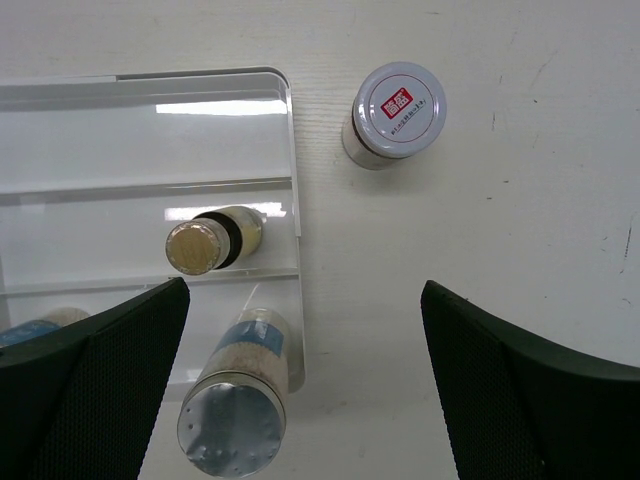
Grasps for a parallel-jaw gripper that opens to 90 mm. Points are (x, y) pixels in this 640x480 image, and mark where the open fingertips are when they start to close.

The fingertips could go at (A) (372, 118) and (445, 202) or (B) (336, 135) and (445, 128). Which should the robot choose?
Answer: B

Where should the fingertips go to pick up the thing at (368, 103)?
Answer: [[351, 76], [427, 160]]

